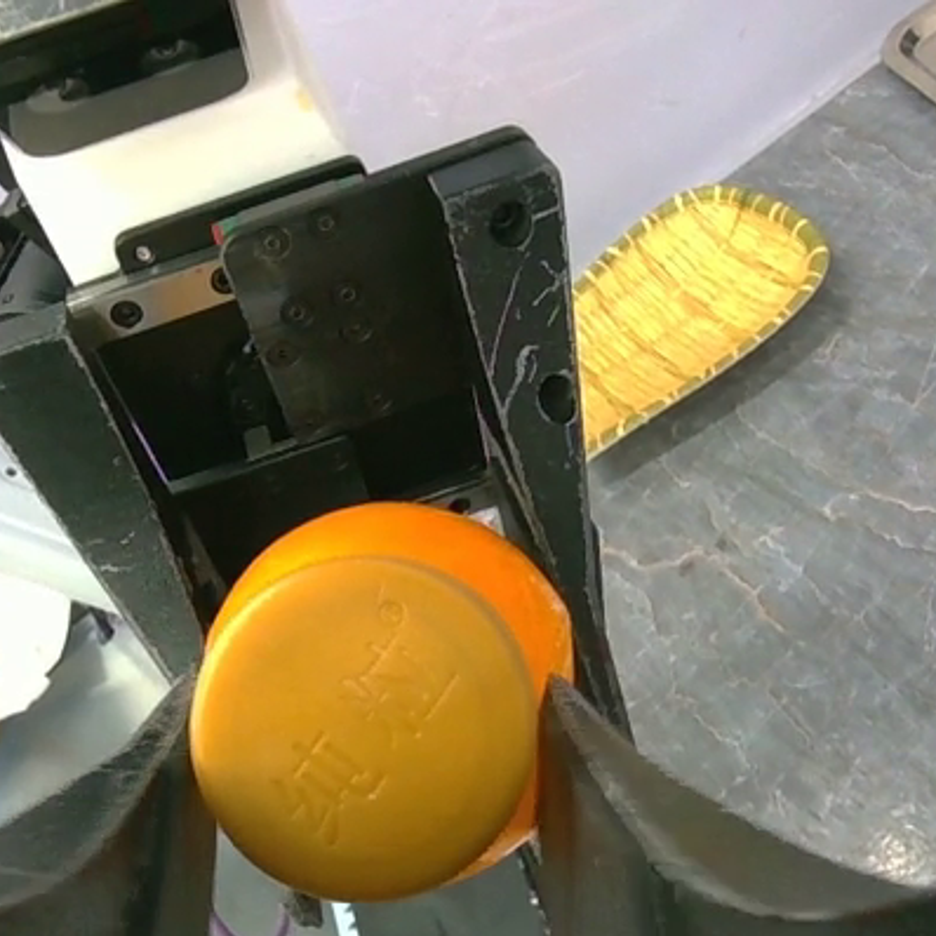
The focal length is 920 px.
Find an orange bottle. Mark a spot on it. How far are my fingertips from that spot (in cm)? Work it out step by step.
Where the fingertips would meet: at (385, 695), depth: about 14.9 cm
Orange bottle: at (384, 652), depth: about 10.4 cm
Ahead = object depth - fingertip depth = 10.4 - 14.9 = -4.5 cm
Right of the fingertips: about 0.0 cm
Down from the fingertips: about -1.1 cm
Total distance = sqrt(ahead^2 + right^2 + down^2) = sqrt((-4.5)^2 + 0.0^2 + (-1.1)^2) = 4.6 cm
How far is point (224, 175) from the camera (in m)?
0.169
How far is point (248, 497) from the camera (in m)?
0.199
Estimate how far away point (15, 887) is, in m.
0.070
